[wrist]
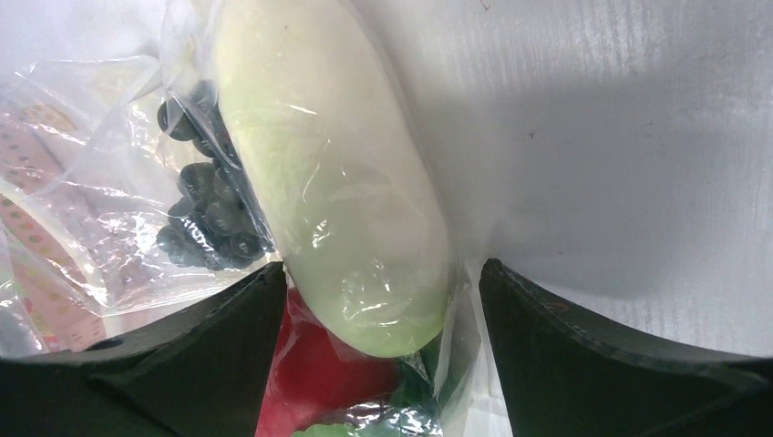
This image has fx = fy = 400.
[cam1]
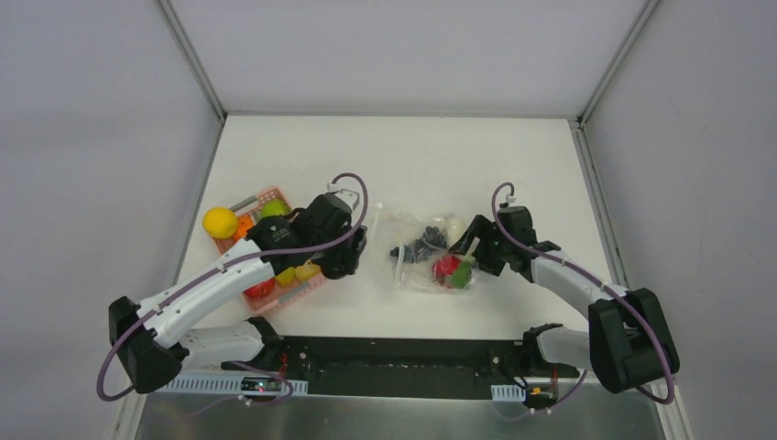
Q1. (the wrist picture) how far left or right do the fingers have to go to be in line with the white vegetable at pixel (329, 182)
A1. 0.016 m to the left

